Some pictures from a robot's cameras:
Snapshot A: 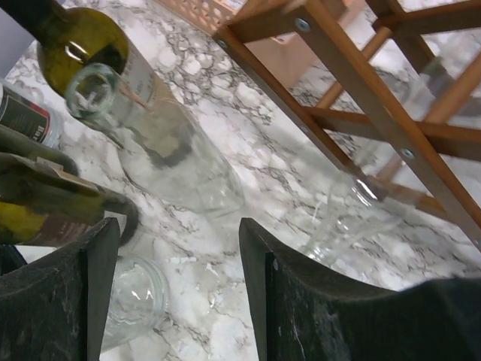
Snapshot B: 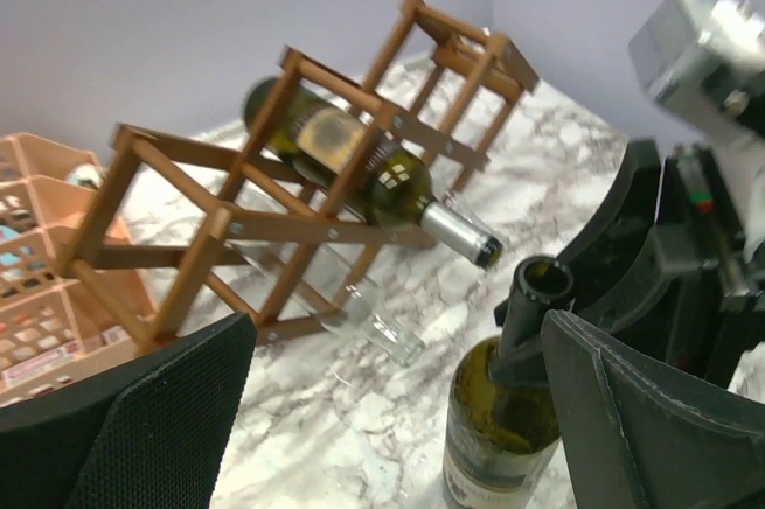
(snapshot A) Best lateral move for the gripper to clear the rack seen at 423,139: left.
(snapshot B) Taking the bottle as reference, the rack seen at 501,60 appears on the right side in the photo.
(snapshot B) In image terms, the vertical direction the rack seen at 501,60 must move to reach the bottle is down.
